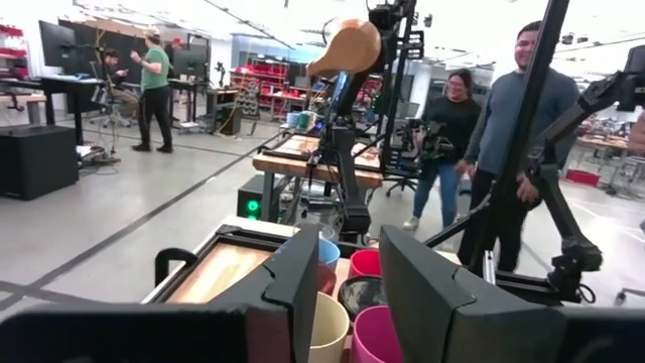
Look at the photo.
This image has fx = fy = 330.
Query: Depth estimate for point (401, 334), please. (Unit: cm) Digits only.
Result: 8.4
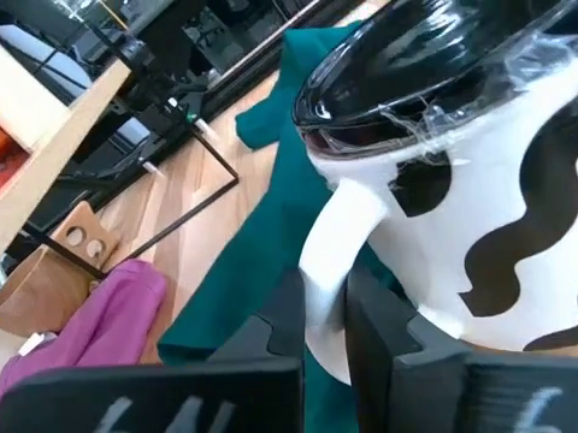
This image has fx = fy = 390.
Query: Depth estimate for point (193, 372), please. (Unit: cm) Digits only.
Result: 3.5
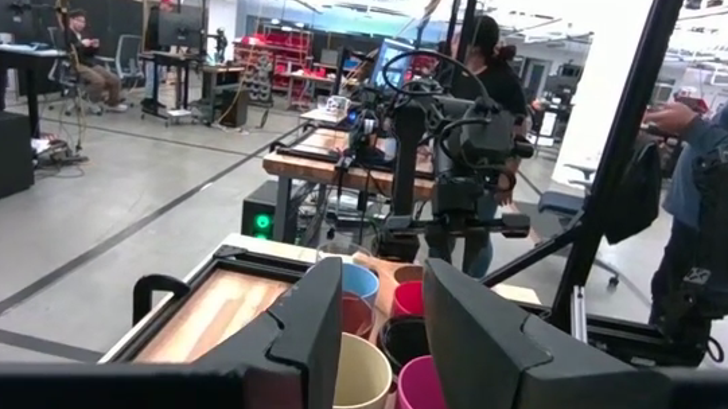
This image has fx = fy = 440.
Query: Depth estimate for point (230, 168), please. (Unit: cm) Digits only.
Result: 448.3
